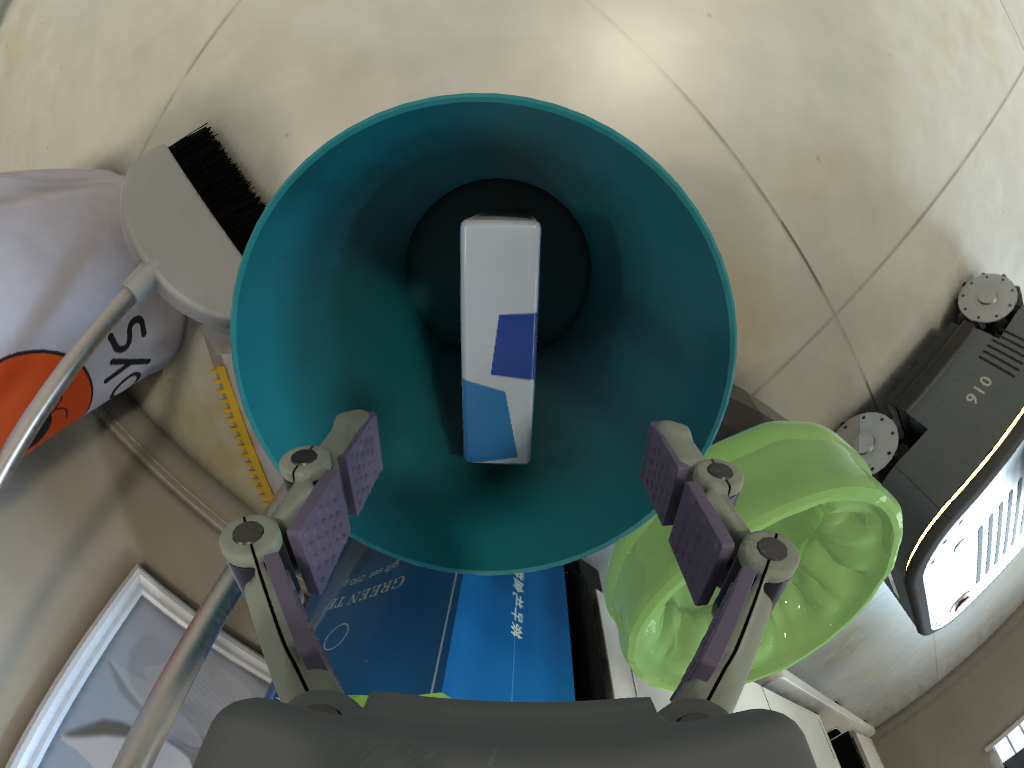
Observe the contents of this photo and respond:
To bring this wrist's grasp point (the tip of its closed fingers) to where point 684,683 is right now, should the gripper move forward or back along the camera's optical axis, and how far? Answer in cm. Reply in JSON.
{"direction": "back", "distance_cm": 7.3}

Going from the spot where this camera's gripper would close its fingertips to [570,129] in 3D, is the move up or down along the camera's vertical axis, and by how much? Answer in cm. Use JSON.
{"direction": "up", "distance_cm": 12.6}

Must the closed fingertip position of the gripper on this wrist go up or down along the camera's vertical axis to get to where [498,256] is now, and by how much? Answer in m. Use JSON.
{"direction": "up", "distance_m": 0.089}

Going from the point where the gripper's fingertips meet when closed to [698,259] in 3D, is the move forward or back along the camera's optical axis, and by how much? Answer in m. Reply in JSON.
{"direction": "forward", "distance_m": 0.042}

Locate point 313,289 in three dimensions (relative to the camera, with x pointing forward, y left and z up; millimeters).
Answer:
(249, 121, 58)

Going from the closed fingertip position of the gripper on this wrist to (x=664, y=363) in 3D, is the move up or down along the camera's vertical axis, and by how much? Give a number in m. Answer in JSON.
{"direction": "up", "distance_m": 0.036}

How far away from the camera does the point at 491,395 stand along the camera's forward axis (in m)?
0.253

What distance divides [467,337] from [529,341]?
0.034 m

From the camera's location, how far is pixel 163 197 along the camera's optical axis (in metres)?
0.312

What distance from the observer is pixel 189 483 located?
0.525 meters

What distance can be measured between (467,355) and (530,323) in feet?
0.128

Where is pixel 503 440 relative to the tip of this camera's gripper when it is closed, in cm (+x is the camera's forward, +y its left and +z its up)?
(12.7, 0.5, -1.0)

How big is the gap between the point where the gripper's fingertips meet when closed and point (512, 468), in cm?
18.0

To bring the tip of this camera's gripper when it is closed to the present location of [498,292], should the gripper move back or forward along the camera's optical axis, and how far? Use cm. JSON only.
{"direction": "forward", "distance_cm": 9.1}

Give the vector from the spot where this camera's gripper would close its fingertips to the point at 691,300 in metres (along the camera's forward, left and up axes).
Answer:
(0.072, -0.091, 0.066)

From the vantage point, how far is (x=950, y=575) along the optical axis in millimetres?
343

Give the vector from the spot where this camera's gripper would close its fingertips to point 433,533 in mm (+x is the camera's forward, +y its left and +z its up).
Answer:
(114, 47, -65)

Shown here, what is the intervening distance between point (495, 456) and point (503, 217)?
14.1cm

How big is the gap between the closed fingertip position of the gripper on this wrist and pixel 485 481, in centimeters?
17.2

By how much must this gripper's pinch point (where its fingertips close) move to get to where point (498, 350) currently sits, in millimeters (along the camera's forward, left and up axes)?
(104, 7, 42)
